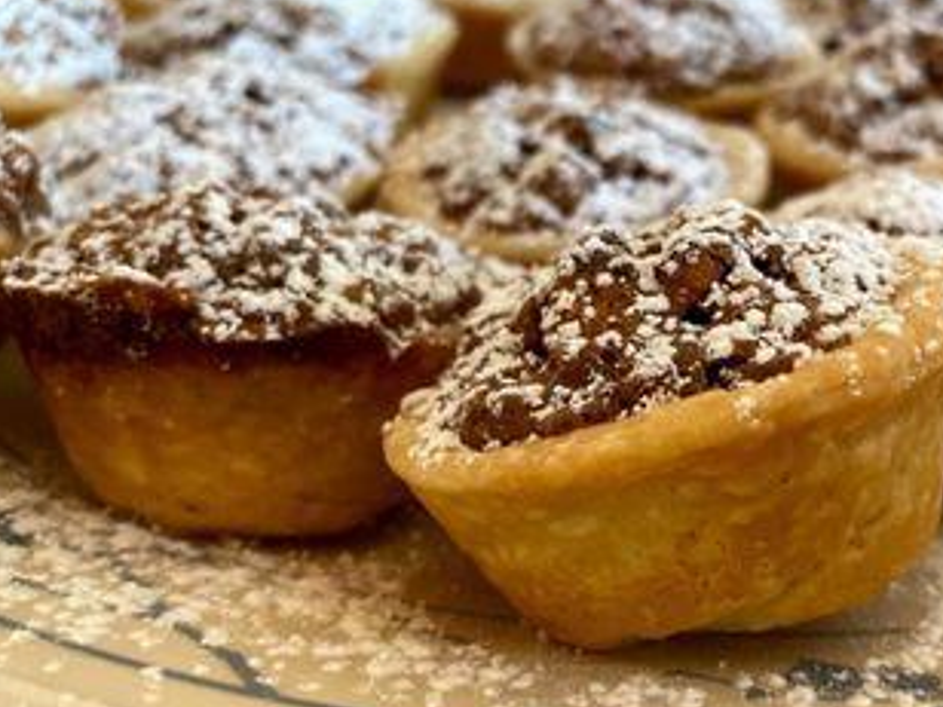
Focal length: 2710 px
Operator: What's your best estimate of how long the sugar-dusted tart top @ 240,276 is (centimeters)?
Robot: About 4.6 centimeters.
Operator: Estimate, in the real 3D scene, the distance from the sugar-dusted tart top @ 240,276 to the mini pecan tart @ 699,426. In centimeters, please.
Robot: About 5.6 centimeters.
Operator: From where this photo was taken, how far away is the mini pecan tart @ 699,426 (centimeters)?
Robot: About 22.2 centimeters.
